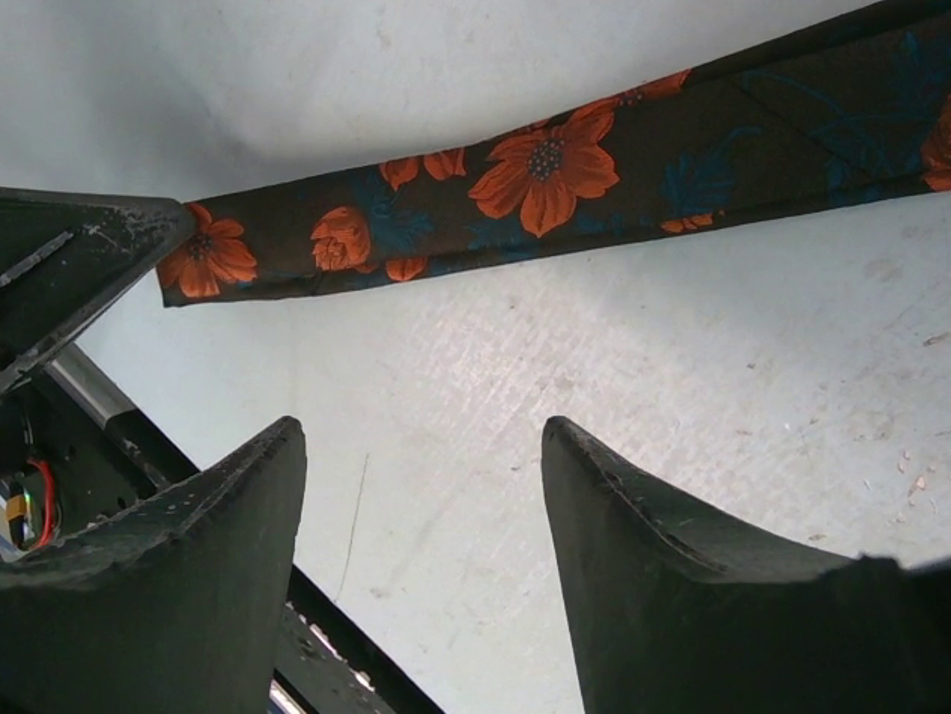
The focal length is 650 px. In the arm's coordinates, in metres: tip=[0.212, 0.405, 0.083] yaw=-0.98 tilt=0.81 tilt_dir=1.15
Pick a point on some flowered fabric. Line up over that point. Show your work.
Flowered fabric: pixel (890, 104)
Spot straight below the gripper: (533, 363)
Offset right in the image: about 0.088 m
Offset up in the image: about 0.072 m
Image right, in the arm's axes = (cos(yaw), sin(yaw)) = (cos(-0.98), sin(-0.98)) = (0.557, -0.830)
Image up, in the arm's axes = (-sin(yaw), cos(yaw)) = (0.830, 0.557)
Move = offset right * image right + offset up * image up = 0.088 * (0.557, -0.830) + 0.072 * (0.830, 0.557) = (0.109, -0.033) m
Goal = tip + move = (0.212, 0.405) + (0.109, -0.033) = (0.321, 0.372) m
Distance to move = sqrt(0.109^2 + (-0.033)^2) = 0.114 m
Lined up before the move (within 0.02 m)? 0.114 >= 0.02, so no
